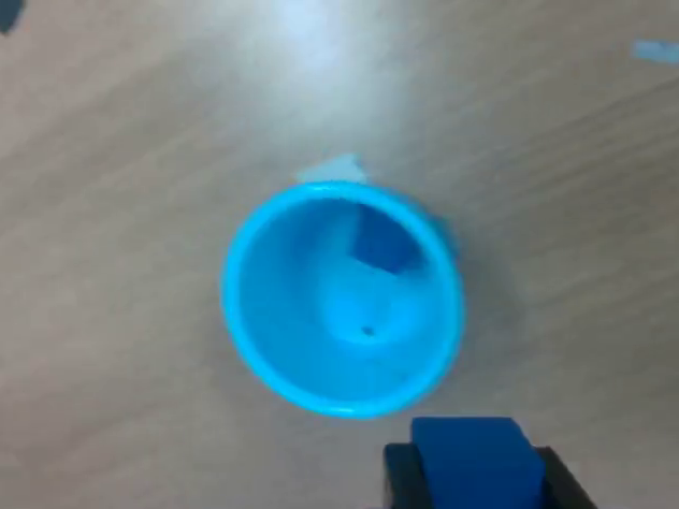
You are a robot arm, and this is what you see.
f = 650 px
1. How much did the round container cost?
I can't tell its price from the photo.
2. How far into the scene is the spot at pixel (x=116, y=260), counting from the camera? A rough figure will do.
~366 millimetres
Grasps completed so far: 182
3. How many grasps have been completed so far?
182 grasps
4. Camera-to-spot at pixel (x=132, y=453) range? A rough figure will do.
~392 millimetres
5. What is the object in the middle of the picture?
It's a round, blue cup seen from above.
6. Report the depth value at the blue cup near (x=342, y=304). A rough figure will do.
~337 millimetres
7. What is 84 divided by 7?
It's 12.
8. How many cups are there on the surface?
There is one cup.
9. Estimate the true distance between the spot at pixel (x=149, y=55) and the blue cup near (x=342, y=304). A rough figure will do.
~160 millimetres
